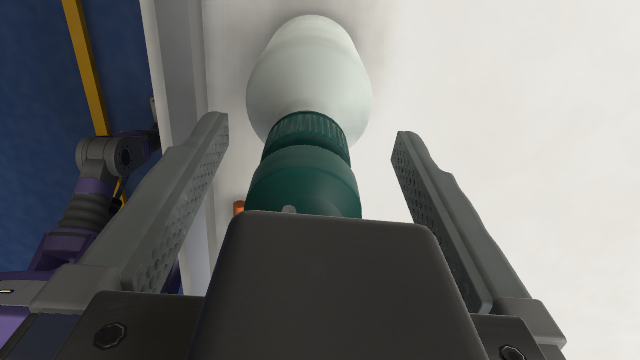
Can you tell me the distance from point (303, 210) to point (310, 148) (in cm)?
2.0

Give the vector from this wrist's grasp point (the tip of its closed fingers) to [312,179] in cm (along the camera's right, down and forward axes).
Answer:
(0.2, 2.1, -8.0)

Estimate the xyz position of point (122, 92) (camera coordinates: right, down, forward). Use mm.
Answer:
(-678, -300, 1168)

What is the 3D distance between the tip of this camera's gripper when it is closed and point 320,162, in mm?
77

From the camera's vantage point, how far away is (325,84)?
147mm

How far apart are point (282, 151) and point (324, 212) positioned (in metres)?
0.02

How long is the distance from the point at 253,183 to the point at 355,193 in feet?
0.09

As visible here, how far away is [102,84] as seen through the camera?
1.15 m

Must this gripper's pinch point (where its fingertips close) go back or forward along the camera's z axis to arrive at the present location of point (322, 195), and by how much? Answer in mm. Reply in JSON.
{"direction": "back", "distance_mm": 80}

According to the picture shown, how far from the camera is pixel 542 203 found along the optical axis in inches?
12.75

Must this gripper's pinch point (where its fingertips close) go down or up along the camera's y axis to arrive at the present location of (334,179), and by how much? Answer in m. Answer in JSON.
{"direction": "down", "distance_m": 0.021}

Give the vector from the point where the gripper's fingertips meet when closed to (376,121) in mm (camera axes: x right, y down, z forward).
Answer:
(50, -27, 111)

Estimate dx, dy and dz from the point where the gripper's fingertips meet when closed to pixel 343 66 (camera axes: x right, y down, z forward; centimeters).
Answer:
(1.4, -3.1, -1.2)

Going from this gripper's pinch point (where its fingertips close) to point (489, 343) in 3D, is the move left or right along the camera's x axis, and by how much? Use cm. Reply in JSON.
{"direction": "right", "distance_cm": 3.4}

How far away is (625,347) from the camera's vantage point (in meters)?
0.45

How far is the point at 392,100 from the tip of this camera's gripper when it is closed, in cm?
12.6

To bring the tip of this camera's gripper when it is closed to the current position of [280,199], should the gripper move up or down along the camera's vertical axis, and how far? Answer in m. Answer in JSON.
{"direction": "down", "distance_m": 0.026}

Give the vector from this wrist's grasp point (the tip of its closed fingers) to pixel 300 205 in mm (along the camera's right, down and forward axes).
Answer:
(-1, 27, -81)

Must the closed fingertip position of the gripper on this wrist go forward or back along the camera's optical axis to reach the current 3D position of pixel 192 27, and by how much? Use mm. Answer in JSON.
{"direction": "forward", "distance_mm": 52}

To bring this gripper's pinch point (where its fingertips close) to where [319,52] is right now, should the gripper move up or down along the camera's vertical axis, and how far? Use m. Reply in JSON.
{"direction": "up", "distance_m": 0.036}
